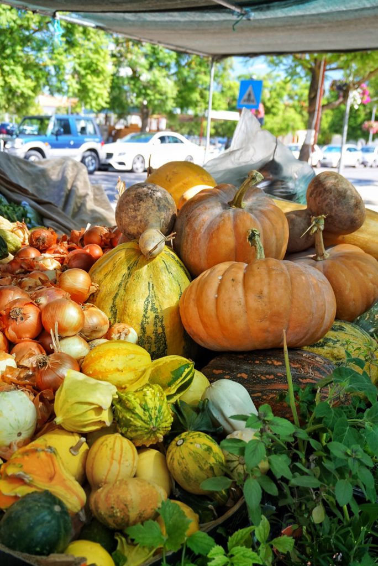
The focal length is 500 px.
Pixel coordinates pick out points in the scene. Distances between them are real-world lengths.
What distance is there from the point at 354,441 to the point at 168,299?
4.27 feet

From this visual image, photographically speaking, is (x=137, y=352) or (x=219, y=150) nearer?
(x=137, y=352)

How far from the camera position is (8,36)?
18859 mm

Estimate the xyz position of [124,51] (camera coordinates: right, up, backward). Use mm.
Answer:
(-3525, 12556, -27281)

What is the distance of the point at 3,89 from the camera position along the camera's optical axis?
2138cm

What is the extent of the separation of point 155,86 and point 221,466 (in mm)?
29565

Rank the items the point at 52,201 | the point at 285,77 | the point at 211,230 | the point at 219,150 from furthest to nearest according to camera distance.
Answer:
the point at 219,150
the point at 285,77
the point at 52,201
the point at 211,230

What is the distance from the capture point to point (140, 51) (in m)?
27.0

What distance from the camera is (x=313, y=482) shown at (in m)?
1.44

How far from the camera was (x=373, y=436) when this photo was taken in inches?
61.3

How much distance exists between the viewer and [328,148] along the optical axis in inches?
1471

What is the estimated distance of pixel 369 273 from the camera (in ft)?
9.31

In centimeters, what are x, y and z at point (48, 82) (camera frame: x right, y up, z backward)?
(-630, 903, -2259)

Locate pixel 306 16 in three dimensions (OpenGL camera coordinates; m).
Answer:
(1.20, 2.72, -5.12)

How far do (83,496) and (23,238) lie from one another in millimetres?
2589

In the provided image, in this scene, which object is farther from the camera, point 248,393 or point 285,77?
point 285,77

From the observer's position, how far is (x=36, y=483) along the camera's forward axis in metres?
1.47

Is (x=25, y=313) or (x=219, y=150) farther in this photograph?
(x=219, y=150)

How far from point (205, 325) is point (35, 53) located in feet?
71.2

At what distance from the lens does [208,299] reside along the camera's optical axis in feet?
7.75

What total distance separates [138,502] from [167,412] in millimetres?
358

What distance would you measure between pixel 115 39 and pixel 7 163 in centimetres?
2108

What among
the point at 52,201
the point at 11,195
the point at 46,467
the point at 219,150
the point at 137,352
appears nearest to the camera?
the point at 46,467
